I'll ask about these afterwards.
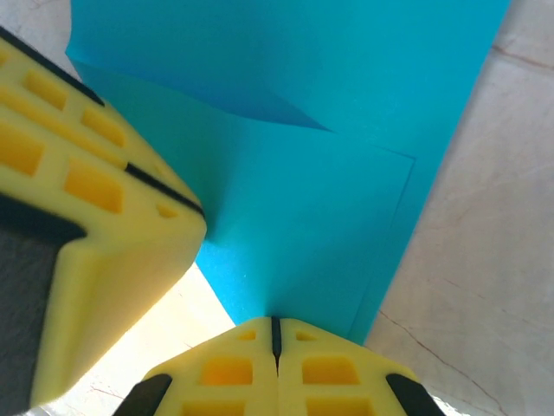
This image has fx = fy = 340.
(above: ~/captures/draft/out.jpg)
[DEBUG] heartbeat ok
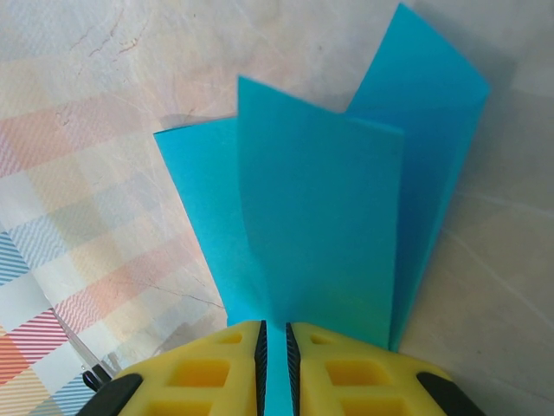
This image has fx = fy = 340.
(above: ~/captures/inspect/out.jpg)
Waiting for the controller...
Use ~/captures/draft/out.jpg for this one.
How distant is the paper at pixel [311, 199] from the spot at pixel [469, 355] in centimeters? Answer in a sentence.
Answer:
As the crow flies, the spot at pixel [469, 355] to the paper at pixel [311, 199] is 4.7 centimeters.
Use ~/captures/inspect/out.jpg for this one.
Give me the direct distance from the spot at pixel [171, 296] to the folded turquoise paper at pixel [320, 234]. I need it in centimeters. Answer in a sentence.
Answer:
A straight line from the spot at pixel [171, 296] to the folded turquoise paper at pixel [320, 234] would be 10.3 centimeters long.
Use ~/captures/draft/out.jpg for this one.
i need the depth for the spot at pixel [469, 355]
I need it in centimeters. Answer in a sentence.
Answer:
The camera depth at the spot at pixel [469, 355] is 7.1 centimeters.
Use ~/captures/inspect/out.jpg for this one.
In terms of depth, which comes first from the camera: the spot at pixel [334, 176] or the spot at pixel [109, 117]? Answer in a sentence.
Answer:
Of the spot at pixel [334, 176] and the spot at pixel [109, 117], the camera is closer to the spot at pixel [334, 176].
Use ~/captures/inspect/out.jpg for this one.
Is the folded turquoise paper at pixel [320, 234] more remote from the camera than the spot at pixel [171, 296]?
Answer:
no
